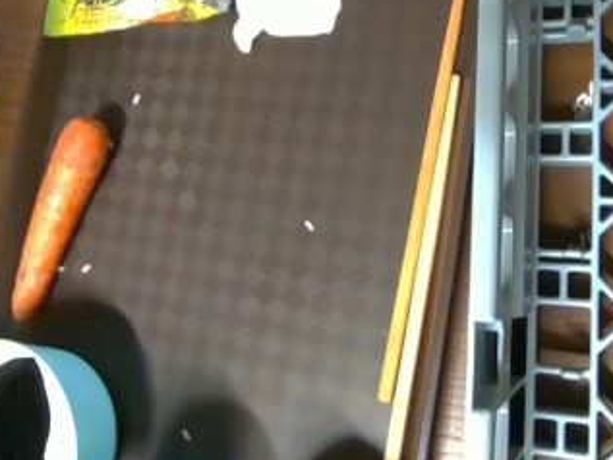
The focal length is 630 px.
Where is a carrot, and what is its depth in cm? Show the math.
Pixel: (78, 159)
Opposite edges: (15, 315), (94, 120)
Apparent size = √((94 − 15)² + (315 − 120)²) = 210 px
Actual size ≈ 13.5 cm
Depth = focal length × actual size ÷ apparent size = 630 × 13.5 ÷ 210 = 40.5 cm
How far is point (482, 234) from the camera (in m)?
0.221
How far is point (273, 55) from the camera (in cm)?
37.0
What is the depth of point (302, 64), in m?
0.363
